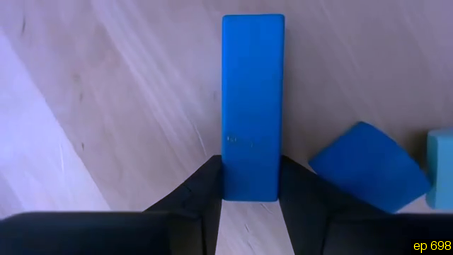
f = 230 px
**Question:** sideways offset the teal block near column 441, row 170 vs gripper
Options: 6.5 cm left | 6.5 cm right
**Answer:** 6.5 cm right

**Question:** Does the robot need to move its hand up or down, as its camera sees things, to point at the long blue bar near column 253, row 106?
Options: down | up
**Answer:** up

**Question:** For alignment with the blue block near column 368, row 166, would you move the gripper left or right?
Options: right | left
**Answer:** right

